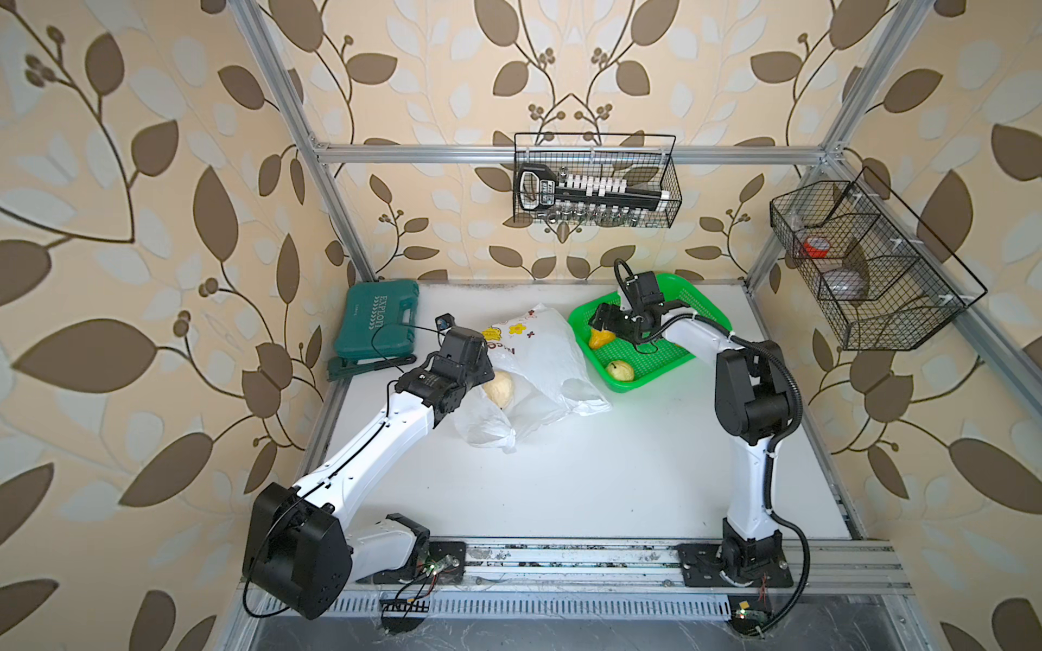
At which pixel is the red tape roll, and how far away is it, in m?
(818, 247), 0.827 m
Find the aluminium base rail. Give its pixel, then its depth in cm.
(499, 580), 74.4 cm
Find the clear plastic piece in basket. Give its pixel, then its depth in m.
(843, 281), 0.814 m
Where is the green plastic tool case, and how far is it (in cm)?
(377, 320), 108.2 cm
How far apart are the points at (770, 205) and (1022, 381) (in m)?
0.498
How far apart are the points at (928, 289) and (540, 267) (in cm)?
86.7
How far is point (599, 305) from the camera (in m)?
0.957
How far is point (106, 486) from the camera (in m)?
0.523
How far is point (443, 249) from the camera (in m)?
1.189
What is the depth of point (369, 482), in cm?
47.0
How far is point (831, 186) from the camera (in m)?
0.939
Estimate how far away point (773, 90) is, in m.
0.843
